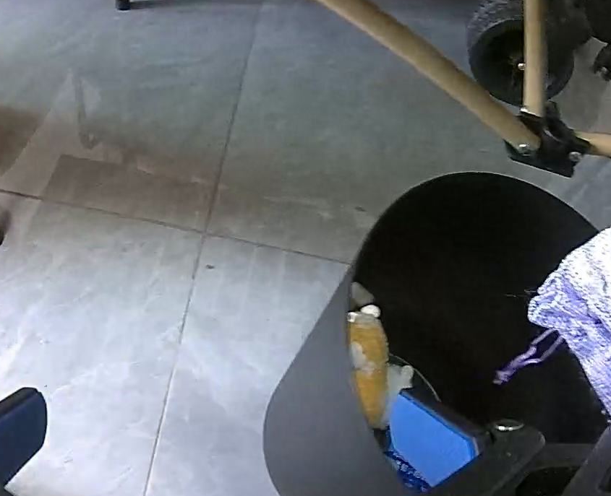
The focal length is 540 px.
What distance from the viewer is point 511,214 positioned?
34.2 cm

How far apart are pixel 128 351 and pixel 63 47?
443mm

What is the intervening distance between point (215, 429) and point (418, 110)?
50.7cm

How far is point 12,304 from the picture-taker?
0.47 metres

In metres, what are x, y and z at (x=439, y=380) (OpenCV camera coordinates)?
(0.135, 0.129, 0.516)

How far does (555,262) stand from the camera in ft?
1.15

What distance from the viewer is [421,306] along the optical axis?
457 mm

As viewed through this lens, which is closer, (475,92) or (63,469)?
(475,92)

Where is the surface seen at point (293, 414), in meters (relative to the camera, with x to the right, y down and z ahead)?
(-0.006, 0.110, 0.347)

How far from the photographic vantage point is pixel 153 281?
1.717ft

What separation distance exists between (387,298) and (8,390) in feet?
1.16

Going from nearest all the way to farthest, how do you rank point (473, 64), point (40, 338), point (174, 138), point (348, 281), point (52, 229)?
point (348, 281)
point (40, 338)
point (52, 229)
point (174, 138)
point (473, 64)

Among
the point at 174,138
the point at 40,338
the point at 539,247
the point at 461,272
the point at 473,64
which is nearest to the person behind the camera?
the point at 539,247

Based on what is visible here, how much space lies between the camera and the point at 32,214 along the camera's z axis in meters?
0.53

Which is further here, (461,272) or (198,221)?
(198,221)

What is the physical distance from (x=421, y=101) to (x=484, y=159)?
4.77 inches

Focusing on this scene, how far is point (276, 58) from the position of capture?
722 millimetres

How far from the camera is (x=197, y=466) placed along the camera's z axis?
0.45m

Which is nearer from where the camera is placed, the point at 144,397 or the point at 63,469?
the point at 63,469

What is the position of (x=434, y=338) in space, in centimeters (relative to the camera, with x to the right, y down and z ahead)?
(12.0, 8.2, 48.3)

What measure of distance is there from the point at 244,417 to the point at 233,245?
182mm

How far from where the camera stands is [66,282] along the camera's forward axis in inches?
19.65

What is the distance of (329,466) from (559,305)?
15.7cm
